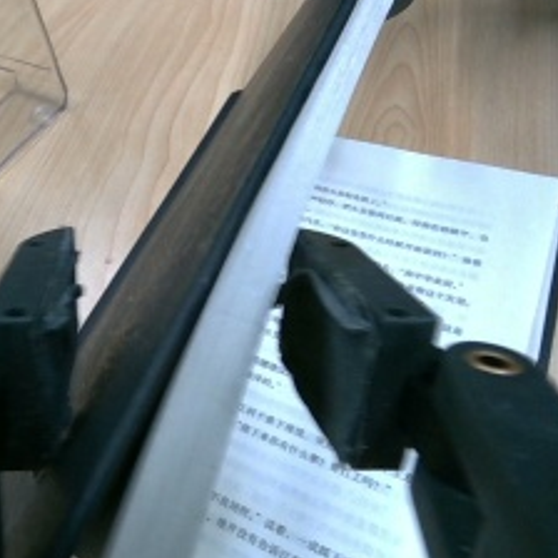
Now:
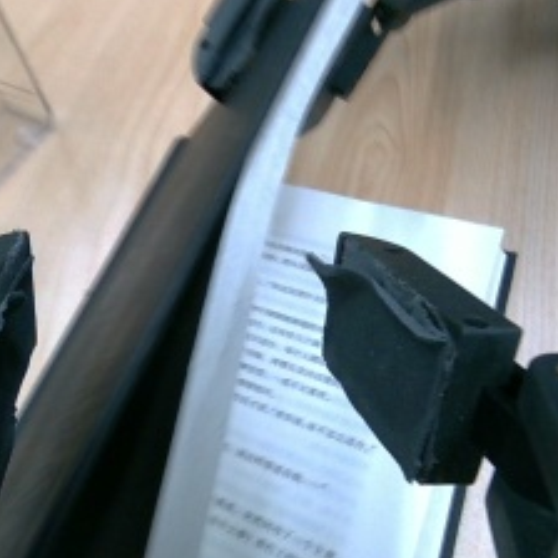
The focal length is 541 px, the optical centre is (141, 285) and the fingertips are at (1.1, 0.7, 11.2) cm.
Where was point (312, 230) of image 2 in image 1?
[360, 179]
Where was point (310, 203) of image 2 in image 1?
[357, 155]
